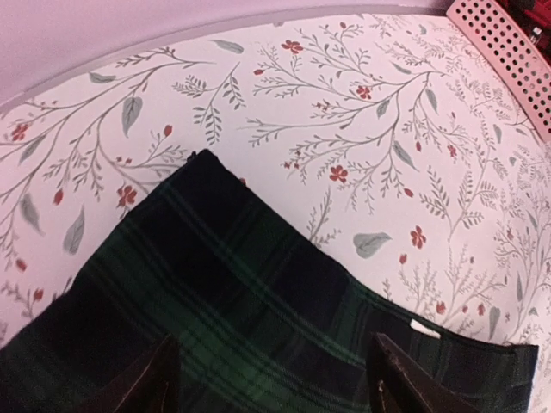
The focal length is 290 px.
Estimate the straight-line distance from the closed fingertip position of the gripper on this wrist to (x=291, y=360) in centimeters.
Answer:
6.5

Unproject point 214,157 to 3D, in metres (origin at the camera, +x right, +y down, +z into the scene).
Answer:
(-0.036, -0.028, 0.179)

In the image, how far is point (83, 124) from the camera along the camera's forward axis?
173mm

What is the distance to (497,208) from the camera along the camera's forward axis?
0.245 m

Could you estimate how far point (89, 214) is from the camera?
6.22 inches

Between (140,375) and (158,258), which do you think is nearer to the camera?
(140,375)

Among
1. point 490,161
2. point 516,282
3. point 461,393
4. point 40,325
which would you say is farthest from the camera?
point 490,161

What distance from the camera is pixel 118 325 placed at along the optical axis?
0.443 ft

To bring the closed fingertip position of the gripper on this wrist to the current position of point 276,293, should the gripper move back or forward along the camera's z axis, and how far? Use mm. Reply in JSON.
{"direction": "forward", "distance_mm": 67}

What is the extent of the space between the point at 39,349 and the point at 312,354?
157mm

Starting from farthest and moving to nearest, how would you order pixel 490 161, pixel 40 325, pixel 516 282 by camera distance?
pixel 490 161, pixel 516 282, pixel 40 325

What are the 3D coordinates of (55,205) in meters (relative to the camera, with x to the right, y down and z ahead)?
(-0.140, 0.002, 0.154)

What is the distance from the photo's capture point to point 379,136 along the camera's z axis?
228 millimetres

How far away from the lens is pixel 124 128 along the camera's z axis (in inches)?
7.06

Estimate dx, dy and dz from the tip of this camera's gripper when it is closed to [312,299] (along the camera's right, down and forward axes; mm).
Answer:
(23, 5, 72)

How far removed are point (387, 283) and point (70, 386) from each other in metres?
0.213

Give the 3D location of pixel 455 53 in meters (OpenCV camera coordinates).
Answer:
(0.253, -0.206, 0.316)

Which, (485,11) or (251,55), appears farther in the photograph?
(485,11)

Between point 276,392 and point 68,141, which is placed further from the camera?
point 68,141

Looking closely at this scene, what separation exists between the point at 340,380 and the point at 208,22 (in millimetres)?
297

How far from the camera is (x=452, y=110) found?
0.269 meters

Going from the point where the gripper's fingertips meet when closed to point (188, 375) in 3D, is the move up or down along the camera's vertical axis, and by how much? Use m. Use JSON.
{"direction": "down", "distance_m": 0.044}

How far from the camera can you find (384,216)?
20.6cm

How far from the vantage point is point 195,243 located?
6.28 inches

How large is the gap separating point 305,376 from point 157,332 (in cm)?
8.6

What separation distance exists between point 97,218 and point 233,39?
0.590ft

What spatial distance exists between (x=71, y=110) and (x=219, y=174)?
126mm
